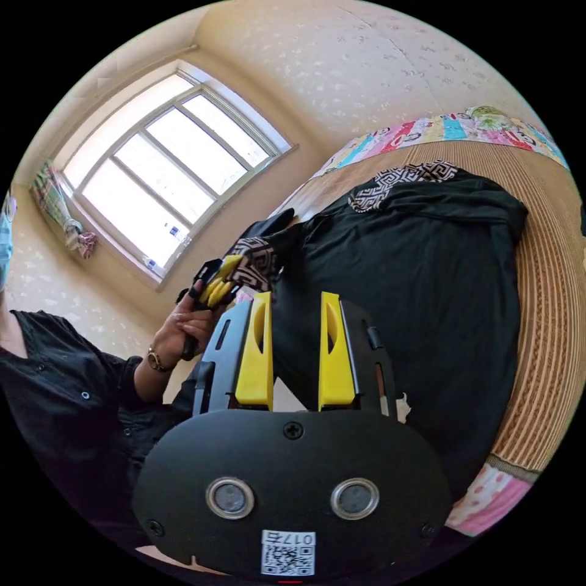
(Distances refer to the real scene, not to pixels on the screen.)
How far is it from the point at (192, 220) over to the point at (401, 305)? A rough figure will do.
1.8 m.

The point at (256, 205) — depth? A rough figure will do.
1.5 m.

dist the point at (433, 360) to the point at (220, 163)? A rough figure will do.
2.1 m.

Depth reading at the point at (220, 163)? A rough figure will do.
1.3 m.

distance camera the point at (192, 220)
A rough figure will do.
1.4 m.

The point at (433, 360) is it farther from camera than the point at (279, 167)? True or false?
False.

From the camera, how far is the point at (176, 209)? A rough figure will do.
1.3 m.

